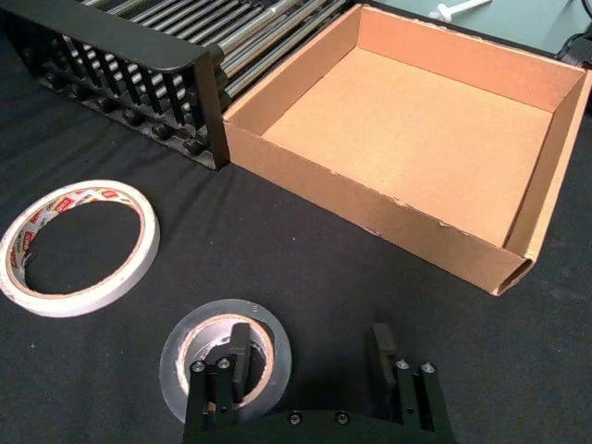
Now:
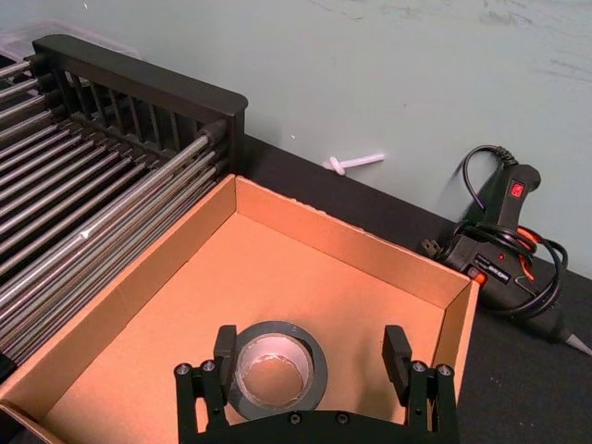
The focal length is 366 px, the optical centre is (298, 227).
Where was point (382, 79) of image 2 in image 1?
out of view
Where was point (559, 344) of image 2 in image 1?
out of view
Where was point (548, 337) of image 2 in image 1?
out of view
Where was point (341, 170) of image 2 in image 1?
[448, 17]
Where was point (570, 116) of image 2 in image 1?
out of view
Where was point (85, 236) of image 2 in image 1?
[274, 12]
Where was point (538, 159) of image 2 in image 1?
out of view
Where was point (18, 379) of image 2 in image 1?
[234, 110]
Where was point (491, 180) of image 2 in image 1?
out of view
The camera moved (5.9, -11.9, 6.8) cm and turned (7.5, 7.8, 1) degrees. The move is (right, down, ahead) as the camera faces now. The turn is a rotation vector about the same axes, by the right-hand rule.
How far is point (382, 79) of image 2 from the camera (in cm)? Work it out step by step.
Match in image 1: out of view, so can't triangulate
Estimated depth ≈ 30.4 cm
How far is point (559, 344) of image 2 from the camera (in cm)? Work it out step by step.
Match in image 1: out of view, so can't triangulate
Estimated depth ≈ 26.0 cm
